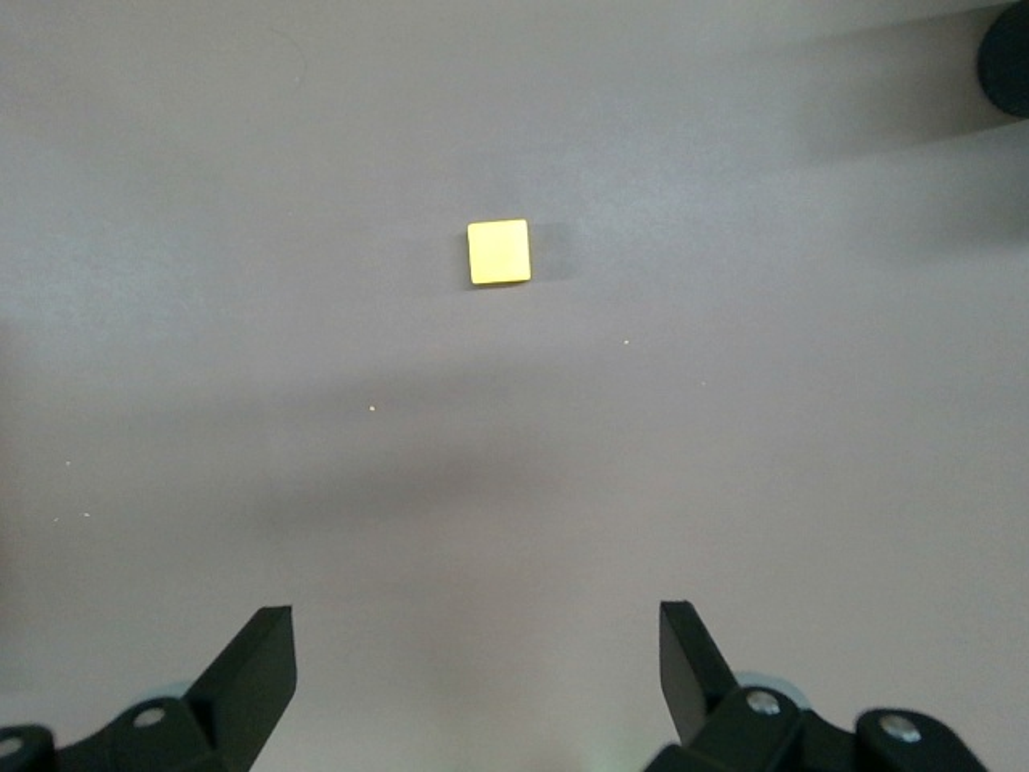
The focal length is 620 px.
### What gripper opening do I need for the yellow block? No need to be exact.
5 cm.

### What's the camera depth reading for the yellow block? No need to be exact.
52 cm.

